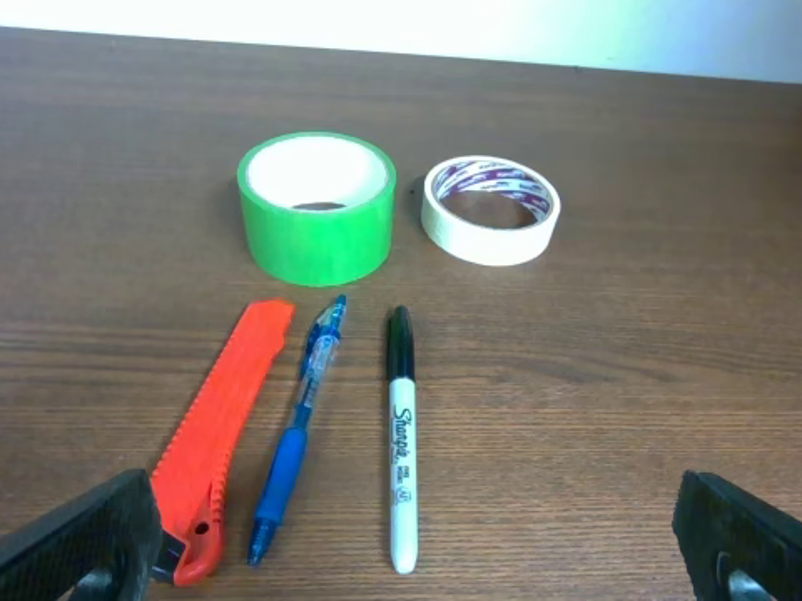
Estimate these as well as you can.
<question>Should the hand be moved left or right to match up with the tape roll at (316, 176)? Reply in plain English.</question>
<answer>To line up with the tape roll at (316, 176), the gripper must shift left.</answer>
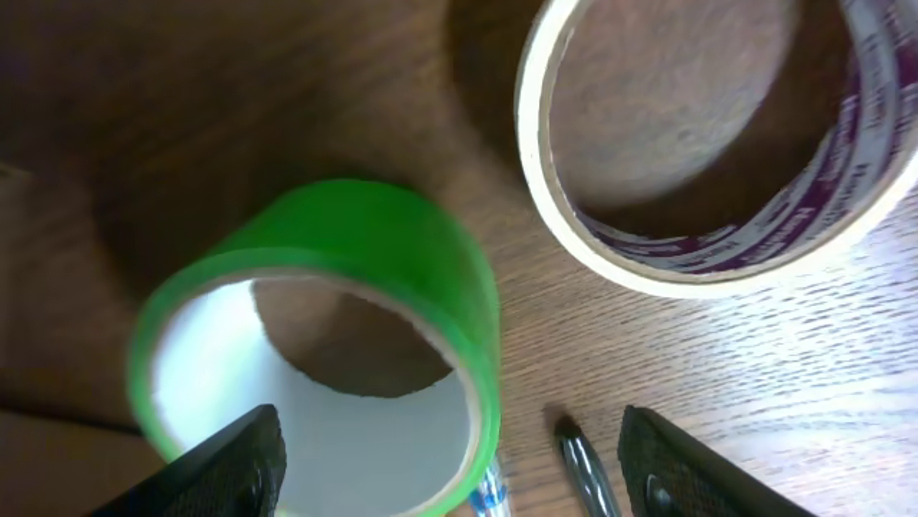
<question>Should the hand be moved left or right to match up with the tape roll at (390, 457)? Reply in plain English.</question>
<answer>To line up with the tape roll at (390, 457), the gripper must shift left.</answer>
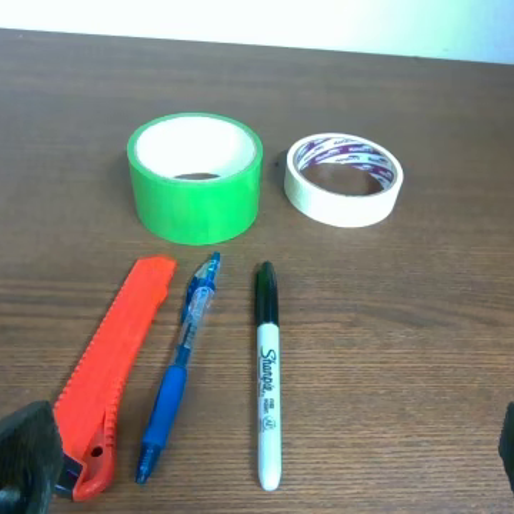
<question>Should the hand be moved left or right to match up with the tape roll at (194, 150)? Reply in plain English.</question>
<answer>To line up with the tape roll at (194, 150), the gripper must shift left.</answer>
